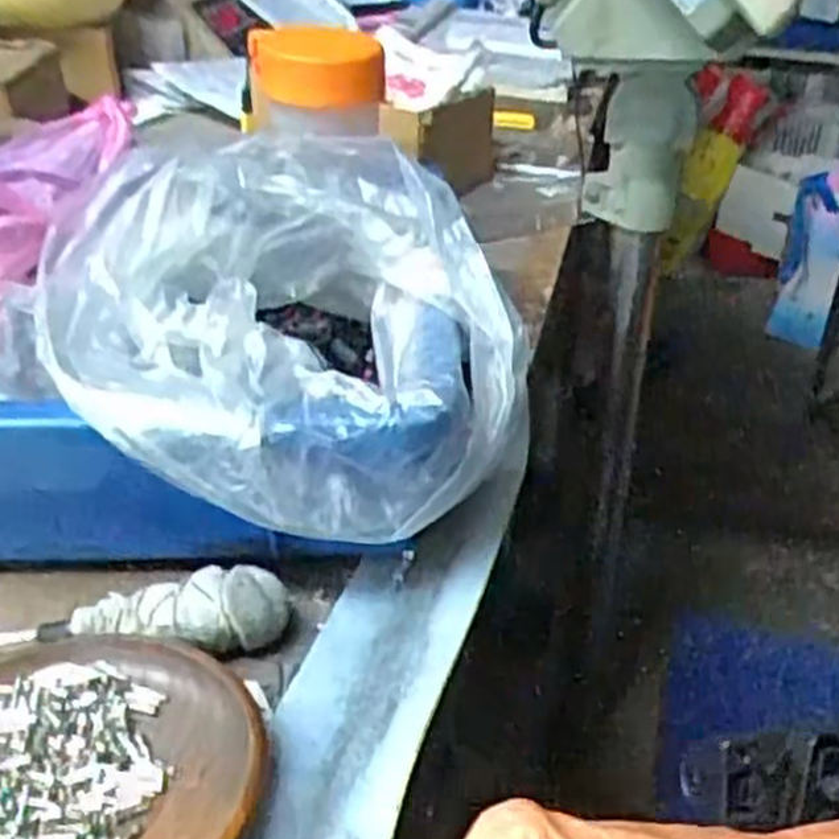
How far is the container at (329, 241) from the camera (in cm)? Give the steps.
Opposite edges: (34, 344), (526, 344)
Real size ≈ 19.5 cm
Size in pixels = 526 - 34 = 492 px
Focal length ≈ 1020 px
Depth = focal length · real size / size in pixels = 1020 · 19.5 / 492 = 40.4 cm
